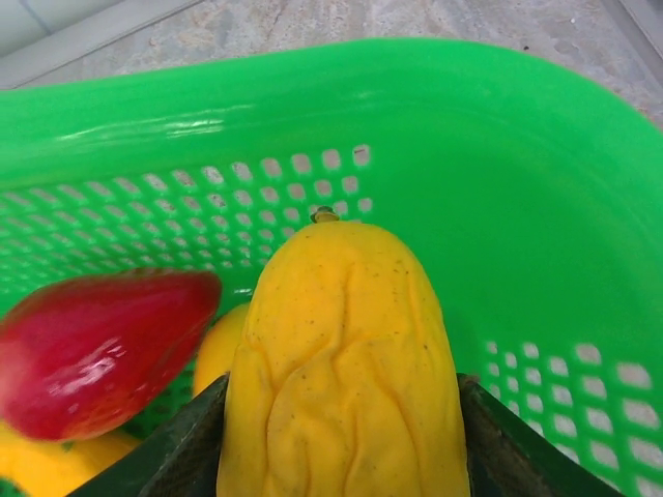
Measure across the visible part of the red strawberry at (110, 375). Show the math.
Real size ≈ 4.7 cm
Opposite edges: (110, 275), (110, 430)
Size in pixels = 430 - 275 = 155 px
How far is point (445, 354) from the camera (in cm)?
8.0
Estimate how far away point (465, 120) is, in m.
0.09
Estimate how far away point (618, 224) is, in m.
0.07
